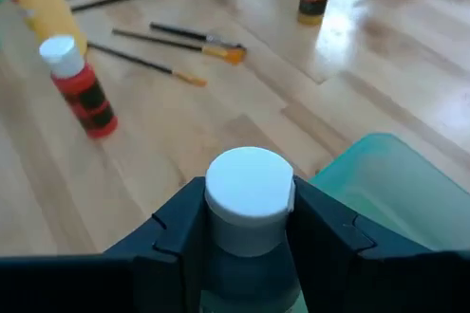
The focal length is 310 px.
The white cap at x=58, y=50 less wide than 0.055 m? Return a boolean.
true
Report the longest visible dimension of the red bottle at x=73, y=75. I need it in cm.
10.0
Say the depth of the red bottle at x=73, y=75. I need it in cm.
24.5
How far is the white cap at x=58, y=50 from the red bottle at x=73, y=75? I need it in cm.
2.1
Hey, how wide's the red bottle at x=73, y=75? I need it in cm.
2.9
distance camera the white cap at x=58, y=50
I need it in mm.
233
